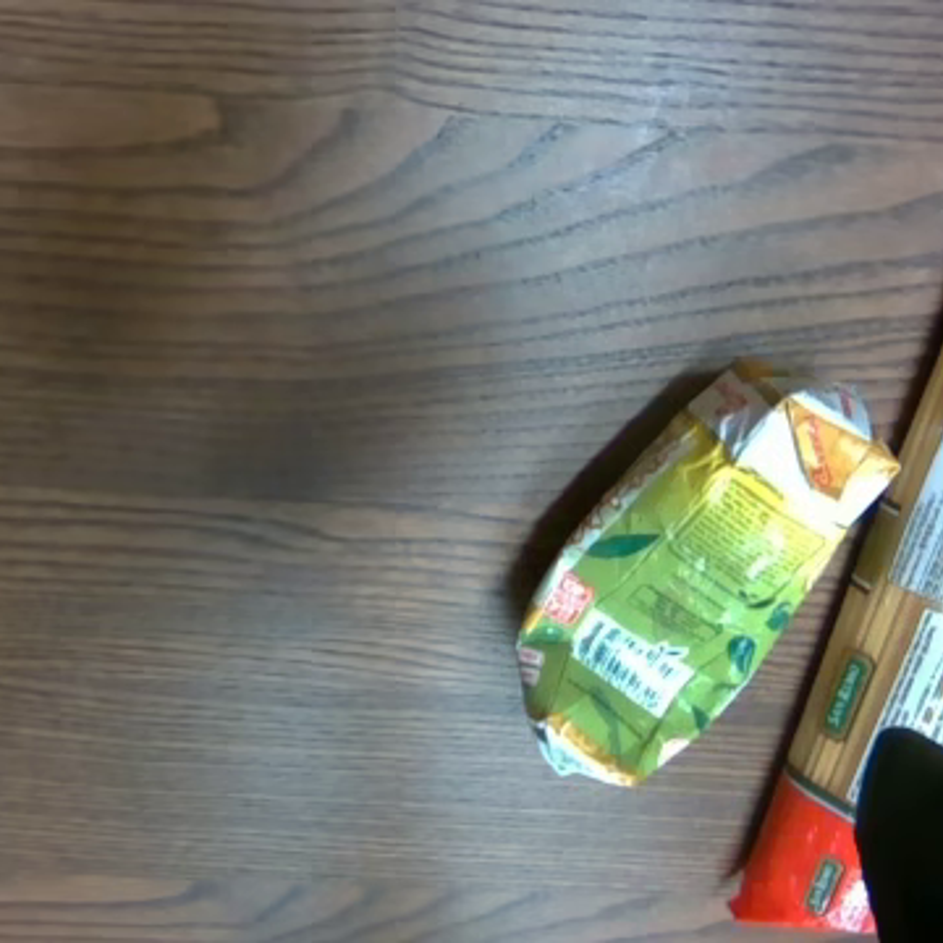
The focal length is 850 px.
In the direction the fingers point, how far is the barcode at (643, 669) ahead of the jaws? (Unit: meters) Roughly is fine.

0.14 m

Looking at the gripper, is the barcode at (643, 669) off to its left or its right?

Right

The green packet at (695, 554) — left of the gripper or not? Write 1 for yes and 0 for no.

0

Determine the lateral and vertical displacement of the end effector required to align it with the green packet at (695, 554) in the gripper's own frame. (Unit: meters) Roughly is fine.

Right 0.09 m, down 0.06 m

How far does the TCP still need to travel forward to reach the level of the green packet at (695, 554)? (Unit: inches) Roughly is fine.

5 in

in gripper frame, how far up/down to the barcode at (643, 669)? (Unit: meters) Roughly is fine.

Down 0.10 m

